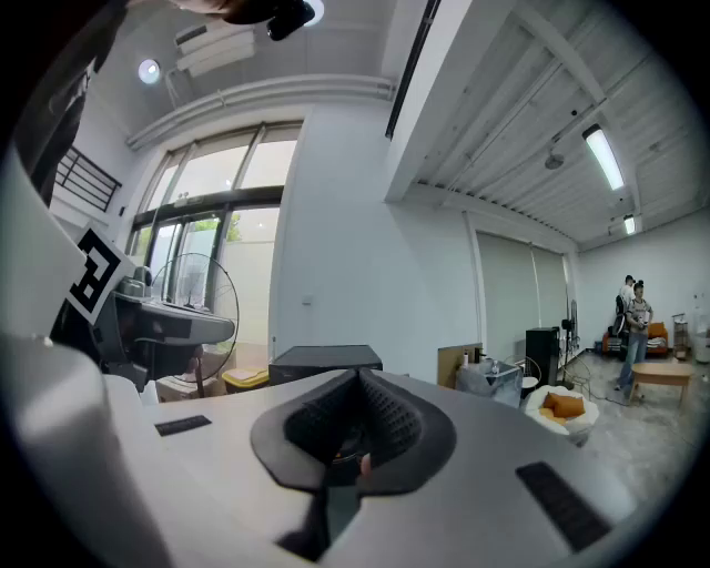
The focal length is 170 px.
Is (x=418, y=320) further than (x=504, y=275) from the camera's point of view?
No

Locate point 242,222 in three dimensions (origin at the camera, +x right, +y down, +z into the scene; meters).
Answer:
(-1.669, -0.857, 2.061)

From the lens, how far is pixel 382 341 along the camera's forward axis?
1.640 metres

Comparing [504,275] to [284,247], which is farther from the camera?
[504,275]

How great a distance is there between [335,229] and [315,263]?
1.480ft

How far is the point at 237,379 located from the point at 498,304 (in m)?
3.207

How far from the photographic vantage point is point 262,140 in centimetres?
233.4

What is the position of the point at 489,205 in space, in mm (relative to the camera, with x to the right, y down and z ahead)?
(1984, -1148, 2016)

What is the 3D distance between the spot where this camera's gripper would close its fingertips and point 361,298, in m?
1.598

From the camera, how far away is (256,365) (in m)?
1.720

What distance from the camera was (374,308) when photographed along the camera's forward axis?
5.557ft

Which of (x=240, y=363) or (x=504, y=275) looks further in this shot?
(x=504, y=275)

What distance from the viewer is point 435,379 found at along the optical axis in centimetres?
160.3

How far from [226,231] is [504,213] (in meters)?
4.210

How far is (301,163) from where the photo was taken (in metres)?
1.957

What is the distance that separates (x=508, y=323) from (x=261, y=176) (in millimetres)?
4397

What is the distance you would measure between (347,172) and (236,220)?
1.730 meters

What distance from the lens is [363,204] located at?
1.904m

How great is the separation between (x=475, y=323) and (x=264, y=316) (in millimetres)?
2559

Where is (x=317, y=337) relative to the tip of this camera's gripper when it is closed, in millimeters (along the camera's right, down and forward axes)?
(-393, 503, 1483)

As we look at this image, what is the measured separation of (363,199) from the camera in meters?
1.918

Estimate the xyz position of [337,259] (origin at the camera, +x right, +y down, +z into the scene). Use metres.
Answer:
(-0.216, -0.241, 1.755)

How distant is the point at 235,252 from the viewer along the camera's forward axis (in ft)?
6.456

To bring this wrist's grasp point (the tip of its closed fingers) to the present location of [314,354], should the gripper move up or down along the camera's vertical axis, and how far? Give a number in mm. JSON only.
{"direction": "down", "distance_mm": 436}

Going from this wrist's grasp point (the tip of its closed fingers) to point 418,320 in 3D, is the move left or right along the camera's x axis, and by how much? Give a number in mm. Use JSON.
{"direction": "right", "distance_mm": 655}
